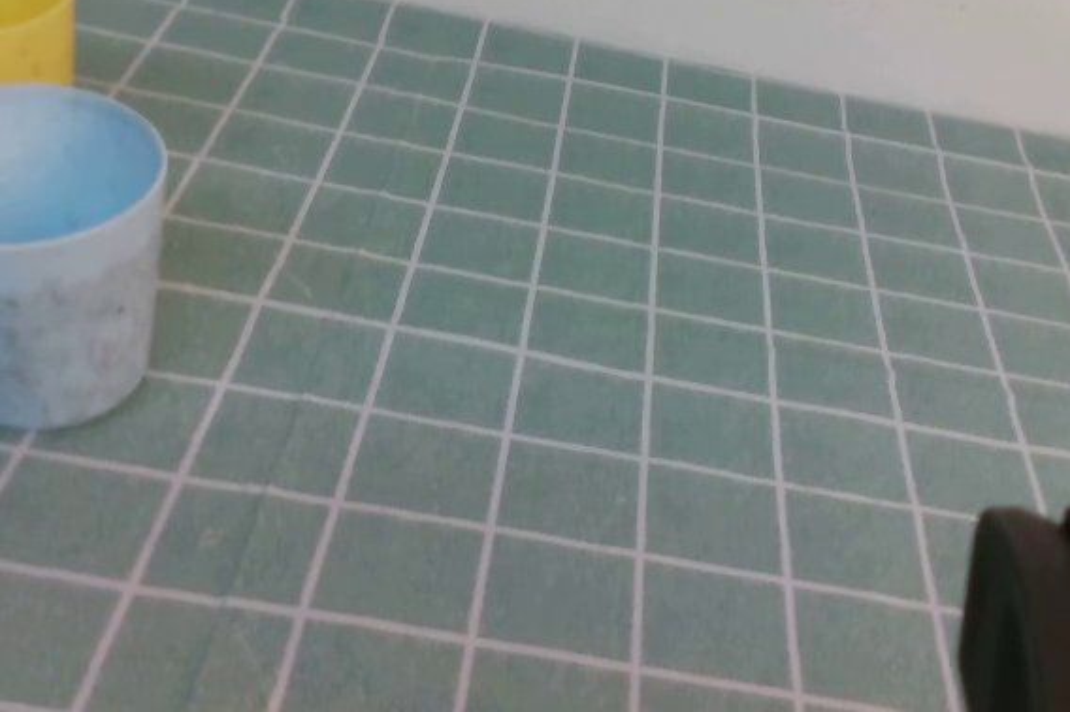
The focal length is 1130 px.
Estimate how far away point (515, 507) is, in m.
0.38
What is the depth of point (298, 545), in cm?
35.4
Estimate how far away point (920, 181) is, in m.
0.59
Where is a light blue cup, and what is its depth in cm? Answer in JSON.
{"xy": [66, 251], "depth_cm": 31.1}
